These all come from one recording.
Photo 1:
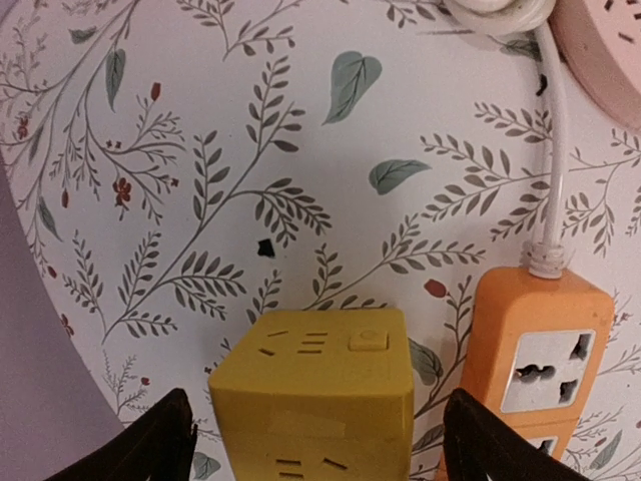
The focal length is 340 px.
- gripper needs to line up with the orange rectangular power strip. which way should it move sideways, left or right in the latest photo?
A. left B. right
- B
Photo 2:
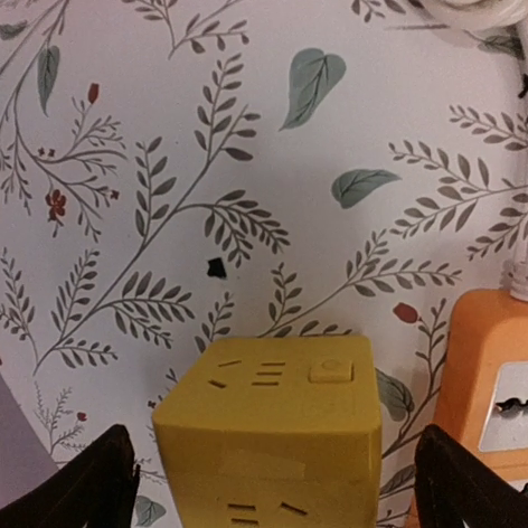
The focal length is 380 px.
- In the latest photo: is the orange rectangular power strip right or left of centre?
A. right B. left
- A
